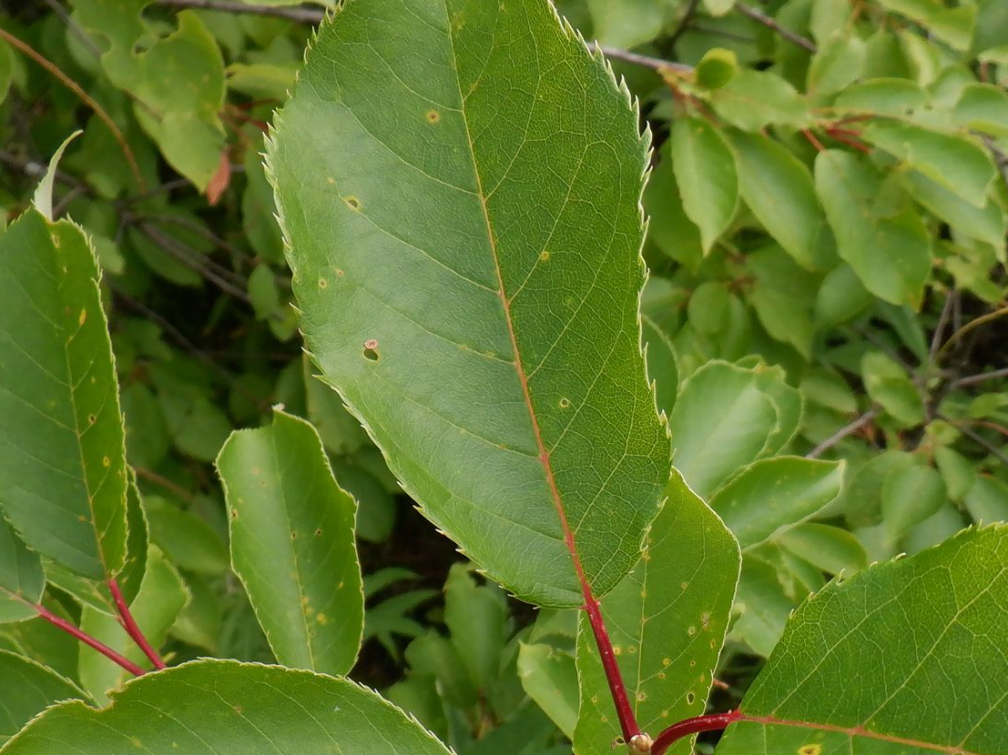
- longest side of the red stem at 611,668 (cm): 1.9
